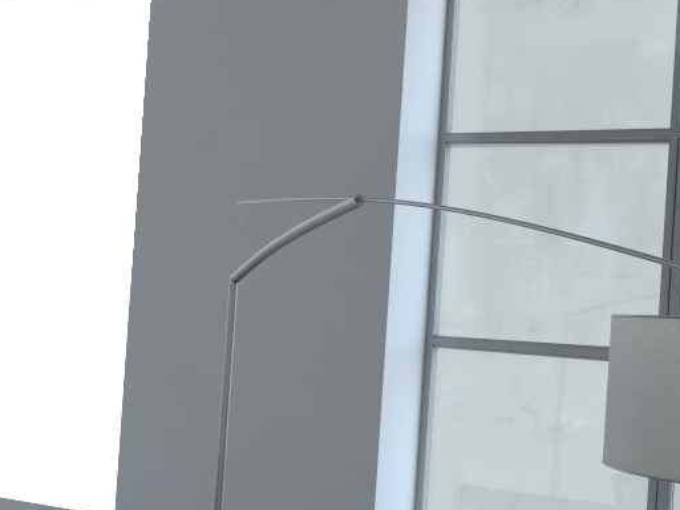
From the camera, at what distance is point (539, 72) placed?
16903 millimetres

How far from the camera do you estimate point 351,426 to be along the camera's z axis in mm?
4205

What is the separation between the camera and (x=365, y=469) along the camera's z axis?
164 inches

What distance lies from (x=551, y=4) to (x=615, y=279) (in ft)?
13.8

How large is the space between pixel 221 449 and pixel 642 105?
15.4 metres

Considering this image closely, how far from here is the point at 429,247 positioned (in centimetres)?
445

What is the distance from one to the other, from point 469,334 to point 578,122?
3.69 metres

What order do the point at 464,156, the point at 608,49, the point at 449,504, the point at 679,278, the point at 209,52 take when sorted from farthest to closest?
1. the point at 608,49
2. the point at 464,156
3. the point at 449,504
4. the point at 209,52
5. the point at 679,278

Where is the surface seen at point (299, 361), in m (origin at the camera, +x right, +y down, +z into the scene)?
(-0.15, 0.39, 4.33)

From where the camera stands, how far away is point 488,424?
1563 centimetres

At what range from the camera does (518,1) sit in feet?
56.0

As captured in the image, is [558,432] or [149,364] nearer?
[149,364]

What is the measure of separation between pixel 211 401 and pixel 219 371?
0.40 feet

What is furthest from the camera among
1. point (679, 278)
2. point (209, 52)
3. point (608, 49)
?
point (608, 49)

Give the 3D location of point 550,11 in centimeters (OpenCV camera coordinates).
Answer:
(311, -360, 1742)

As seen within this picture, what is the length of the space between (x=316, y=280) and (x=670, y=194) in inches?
51.0

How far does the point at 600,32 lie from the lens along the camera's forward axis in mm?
17970

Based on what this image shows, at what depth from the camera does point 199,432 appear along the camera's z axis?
4531 mm

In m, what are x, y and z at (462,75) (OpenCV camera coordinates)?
(1.78, -2.60, 17.07)

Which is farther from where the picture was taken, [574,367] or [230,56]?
[574,367]

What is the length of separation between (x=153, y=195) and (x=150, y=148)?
0.64 feet

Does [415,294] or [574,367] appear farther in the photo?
[574,367]

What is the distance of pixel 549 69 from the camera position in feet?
57.9
